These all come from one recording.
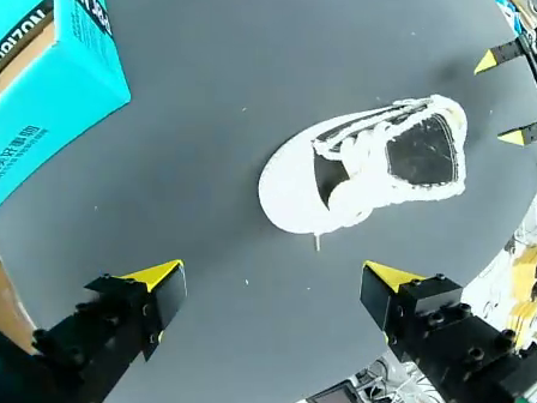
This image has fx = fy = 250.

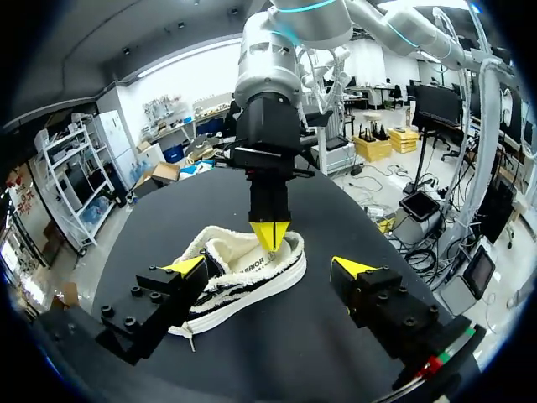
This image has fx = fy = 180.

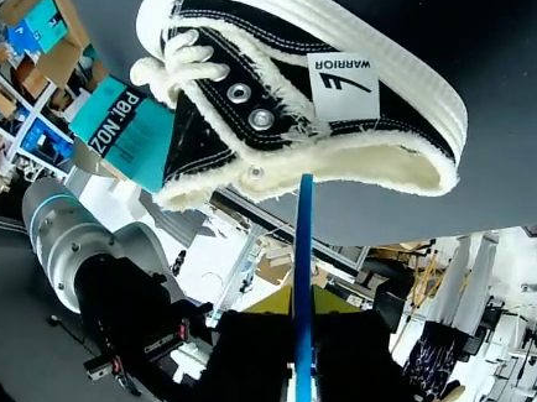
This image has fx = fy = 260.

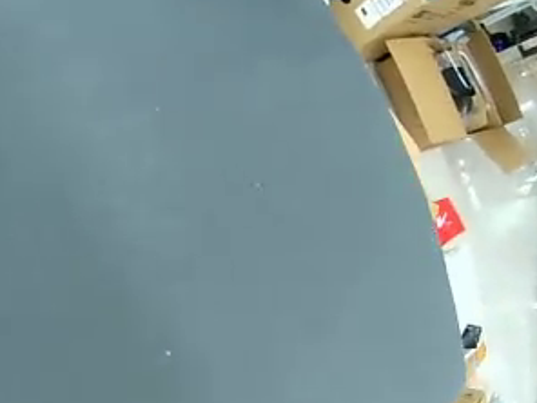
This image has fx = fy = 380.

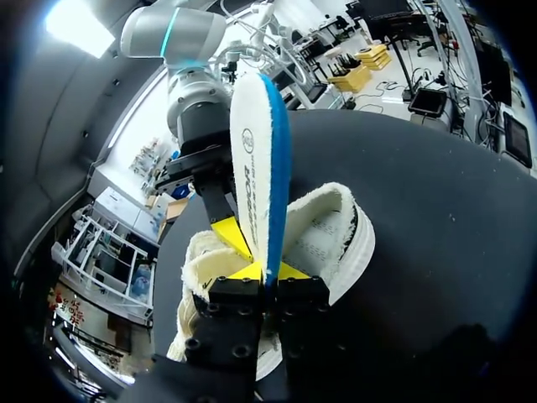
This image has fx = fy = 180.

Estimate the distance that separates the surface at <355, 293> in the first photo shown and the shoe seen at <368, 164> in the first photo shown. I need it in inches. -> The shoe seen at <368, 164> in the first photo shown lies at a distance from the surface at <355, 293> in the first photo shown of about 7.0 inches.
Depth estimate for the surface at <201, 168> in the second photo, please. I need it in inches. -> The surface at <201, 168> in the second photo lies at roughly 44.2 inches from the camera.
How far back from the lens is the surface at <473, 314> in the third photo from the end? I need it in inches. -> From the lens, the surface at <473, 314> in the third photo from the end is about 46.9 inches away.
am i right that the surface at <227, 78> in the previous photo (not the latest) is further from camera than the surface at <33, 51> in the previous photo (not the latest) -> yes
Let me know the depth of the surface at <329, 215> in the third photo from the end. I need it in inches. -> In camera coordinates, the surface at <329, 215> in the third photo from the end has a depth of 19.7 inches.
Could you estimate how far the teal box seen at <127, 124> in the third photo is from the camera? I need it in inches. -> Looking through the camera, the teal box seen at <127, 124> in the third photo is about 17.1 inches away.
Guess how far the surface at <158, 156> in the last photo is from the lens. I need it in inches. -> The image puts the surface at <158, 156> in the last photo at a depth of 157.6 inches.
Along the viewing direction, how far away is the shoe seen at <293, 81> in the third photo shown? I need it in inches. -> The distance between the lens and the shoe seen at <293, 81> in the third photo shown is 4.6 inches.
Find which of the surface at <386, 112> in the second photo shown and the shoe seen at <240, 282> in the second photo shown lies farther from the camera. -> Of the surface at <386, 112> in the second photo shown and the shoe seen at <240, 282> in the second photo shown, the camera is farther from the surface at <386, 112> in the second photo shown.
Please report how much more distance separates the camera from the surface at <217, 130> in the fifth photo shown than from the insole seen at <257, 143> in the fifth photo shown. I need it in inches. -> Depth-wise, the surface at <217, 130> in the fifth photo shown exceeds the insole seen at <257, 143> in the fifth photo shown by 3.3 inches.
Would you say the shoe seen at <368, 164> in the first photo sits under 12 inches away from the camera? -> yes
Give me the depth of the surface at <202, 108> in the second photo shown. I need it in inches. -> The surface at <202, 108> in the second photo shown appears at a camera distance of 156.8 inches.
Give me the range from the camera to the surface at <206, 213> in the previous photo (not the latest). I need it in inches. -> In camera coordinates, the surface at <206, 213> in the previous photo (not the latest) has a depth of 15.4 inches.
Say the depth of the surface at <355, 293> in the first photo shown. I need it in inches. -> The surface at <355, 293> in the first photo shown sits 11.4 inches from the camera.
